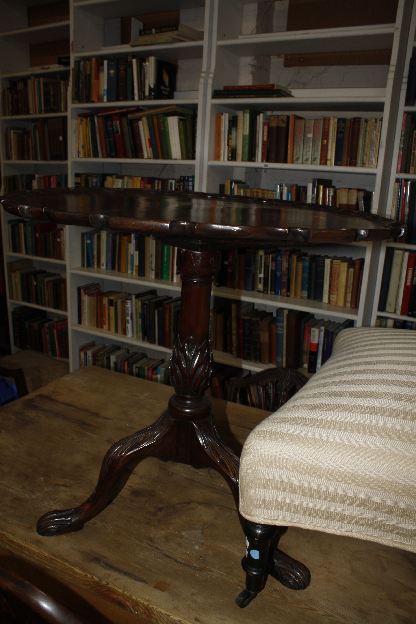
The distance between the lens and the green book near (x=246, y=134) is 2221 millimetres.
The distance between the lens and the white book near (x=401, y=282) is 2094 millimetres.
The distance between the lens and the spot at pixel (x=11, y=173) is 2990 millimetres.
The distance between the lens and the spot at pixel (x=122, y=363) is 2716 millimetres.
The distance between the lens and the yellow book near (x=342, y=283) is 2164 millimetres.
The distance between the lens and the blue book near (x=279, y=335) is 2290 millimetres.
